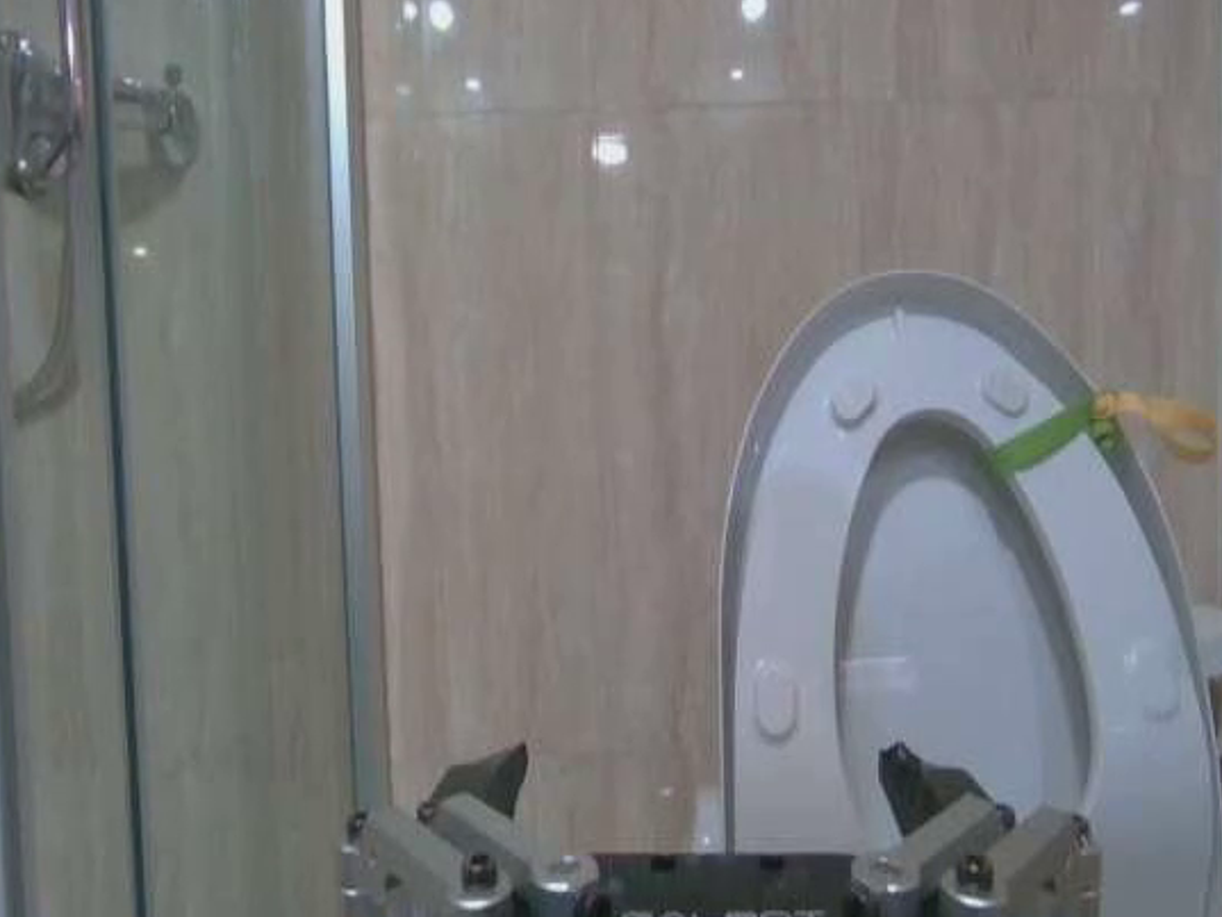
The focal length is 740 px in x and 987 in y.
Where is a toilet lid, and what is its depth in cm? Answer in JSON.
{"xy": [954, 608], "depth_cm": 66.0}
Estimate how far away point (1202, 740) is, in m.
0.570
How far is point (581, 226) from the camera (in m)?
0.942
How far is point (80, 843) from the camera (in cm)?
53.4
